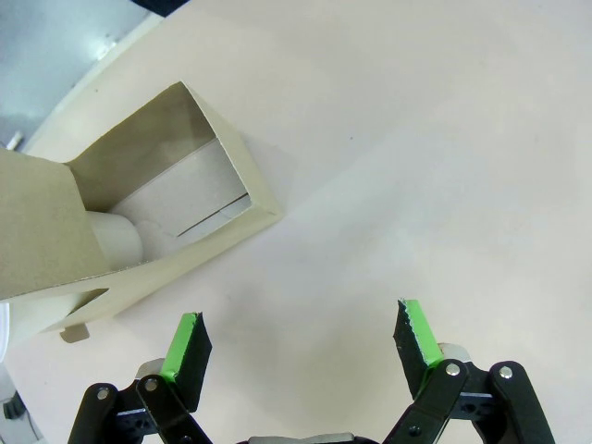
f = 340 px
How far does the camera sit from the spot at pixel (89, 381)?
Answer:
approximately 259 millimetres
how far away is the spot at pixel (30, 218) from the camera in this shot
Answer:
approximately 118 millimetres
what depth is the spot at pixel (56, 57) at
Answer:
approximately 1206 millimetres
Work out how far the spot at pixel (520, 227) is from the camera's viewpoint.
Answer:
approximately 220 millimetres
the depth at the spot at pixel (381, 70)?
Answer:
approximately 242 millimetres
Range to the spot at pixel (203, 409)?
Answer:
approximately 242 millimetres
What's the camera's distance to the spot at pixel (544, 68)?
Answer:
approximately 223 millimetres
